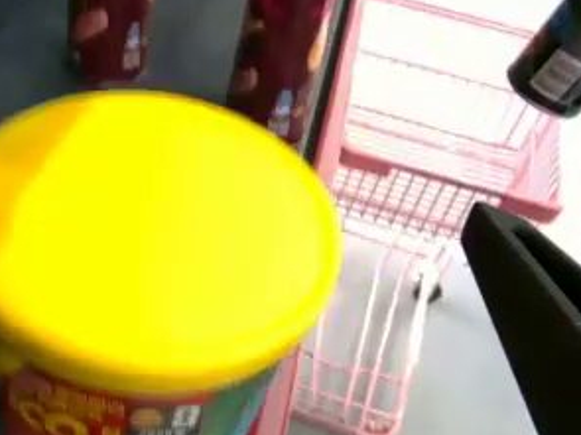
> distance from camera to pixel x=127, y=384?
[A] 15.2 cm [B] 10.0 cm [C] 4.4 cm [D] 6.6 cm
[B] 10.0 cm
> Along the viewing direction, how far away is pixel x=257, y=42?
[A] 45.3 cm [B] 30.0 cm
[A] 45.3 cm
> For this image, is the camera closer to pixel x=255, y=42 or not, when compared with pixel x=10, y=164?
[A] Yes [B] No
[B] No
